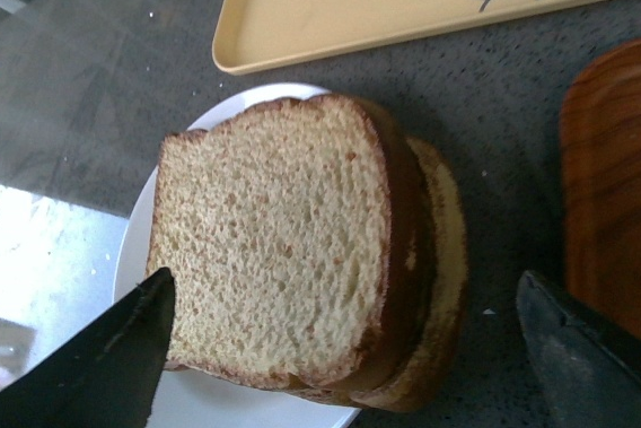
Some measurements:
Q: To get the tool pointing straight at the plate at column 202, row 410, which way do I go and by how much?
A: left 62mm, down 141mm
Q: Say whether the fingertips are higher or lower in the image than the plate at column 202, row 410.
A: higher
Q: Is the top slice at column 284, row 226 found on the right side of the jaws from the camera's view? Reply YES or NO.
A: NO
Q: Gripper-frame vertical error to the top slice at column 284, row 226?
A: down 26mm
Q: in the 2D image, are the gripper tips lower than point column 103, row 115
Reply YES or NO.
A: YES
